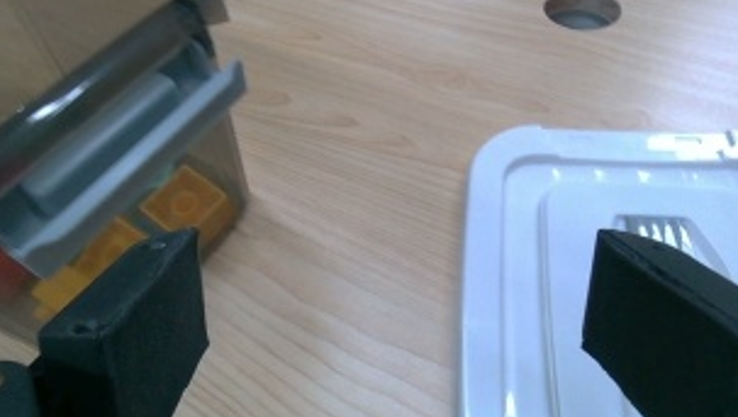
[request] The lid at pixel x=517, y=301 or pixel x=425, y=228, farther from camera?
[reply] When the lid at pixel x=517, y=301 and pixel x=425, y=228 are compared by camera distance, the farther is pixel x=425, y=228.
[request] For pixel x=213, y=379 and pixel x=727, y=362, how much farther from the camera is the first?
[reply] Behind pixel x=727, y=362, at a greater camera distance, sits pixel x=213, y=379, by 0.160 meters.
[request] Relative to the camera, is pixel x=709, y=245 nearer than pixel x=483, y=140?
[reply] yep
[request] Straight-line distance, pixel x=388, y=259 to the lid at pixel x=517, y=301?
[reply] The Euclidean distance from pixel x=388, y=259 to the lid at pixel x=517, y=301 measures 0.063 meters.
[request] What's the distance to pixel x=558, y=352 from the camera position?
[reply] Along the camera's viewing axis, pixel x=558, y=352 is 0.216 meters out.
